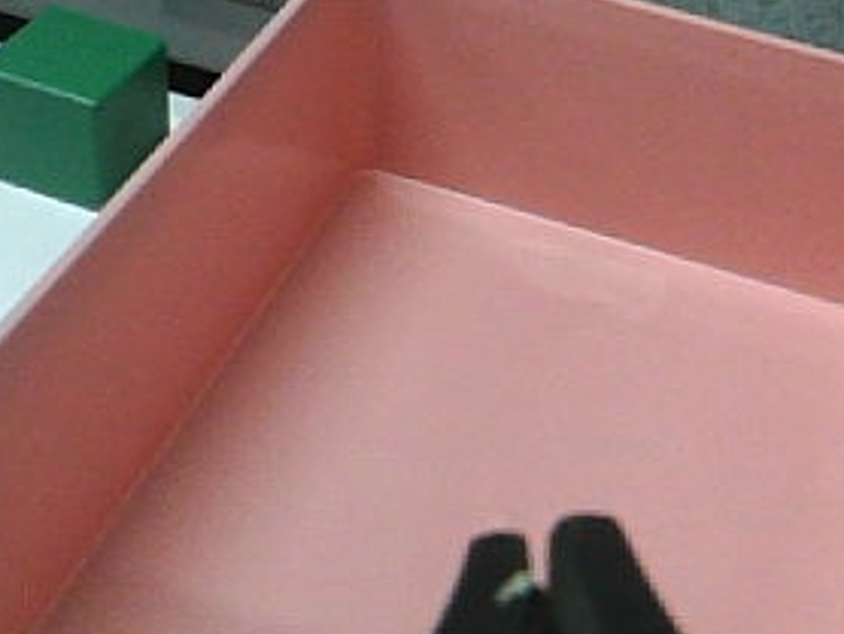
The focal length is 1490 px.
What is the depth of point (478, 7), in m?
0.529
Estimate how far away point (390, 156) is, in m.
0.579
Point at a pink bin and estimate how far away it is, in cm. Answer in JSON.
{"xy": [514, 250], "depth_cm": 55.7}
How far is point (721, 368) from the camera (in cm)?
52.4
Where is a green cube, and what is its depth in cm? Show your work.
Location: (74, 86)
Edge pixels: (42, 193), (96, 19)
Size in the image = √((96 − 42)² + (193 − 19)²) = 182 px
Real size ≈ 6.7 cm
Distance = focal length × real size ÷ size in the image = 1490 × 6.7 ÷ 182 = 54.9 cm
